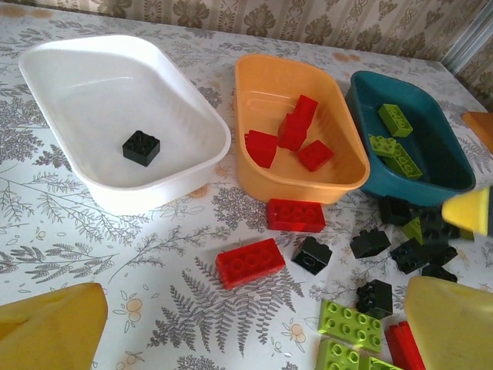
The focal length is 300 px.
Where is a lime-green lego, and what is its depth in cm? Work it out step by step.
Position in the image: (343, 323)
Edges: (320, 315), (380, 338)
Size in pixels = √((380 − 320)² + (338 − 315)²) = 64 px
True size ≈ 6.4 cm
Distance = focal length × true size ÷ size in pixels = 300 × 6.4 ÷ 64 = 30.0 cm
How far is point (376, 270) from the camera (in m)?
0.36
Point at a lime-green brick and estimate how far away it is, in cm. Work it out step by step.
Position in the image: (334, 356)
Edges: (317, 354), (359, 354)
Size in pixels = 359 − 317 = 42 px
True size ≈ 3.7 cm
Distance = focal length × true size ÷ size in pixels = 300 × 3.7 ÷ 42 = 26.4 cm
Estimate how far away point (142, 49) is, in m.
0.41
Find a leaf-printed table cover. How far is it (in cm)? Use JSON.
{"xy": [173, 319], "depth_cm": 27.0}
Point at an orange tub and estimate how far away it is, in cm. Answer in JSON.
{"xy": [271, 82], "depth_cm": 48.8}
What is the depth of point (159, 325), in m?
0.27
